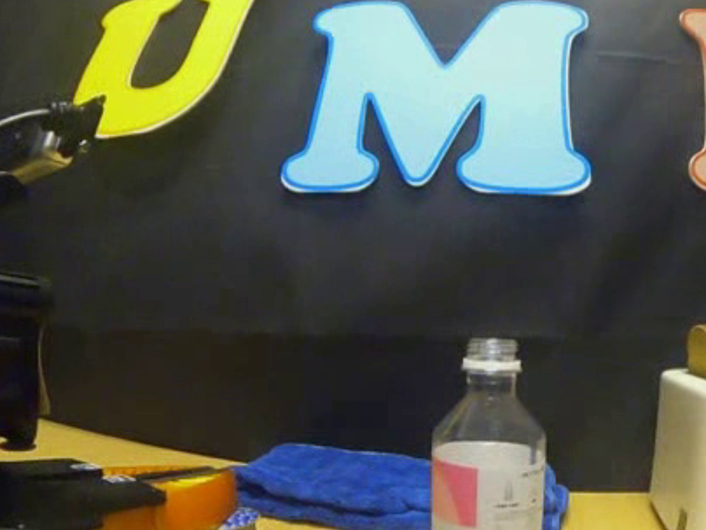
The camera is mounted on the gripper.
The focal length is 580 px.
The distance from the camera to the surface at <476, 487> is 231mm.
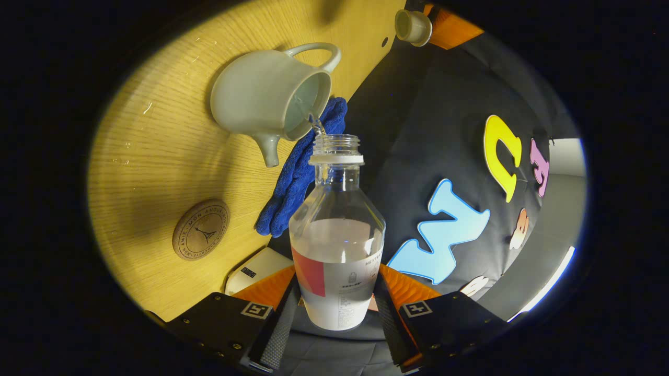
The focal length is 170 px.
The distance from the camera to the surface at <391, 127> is 395mm.
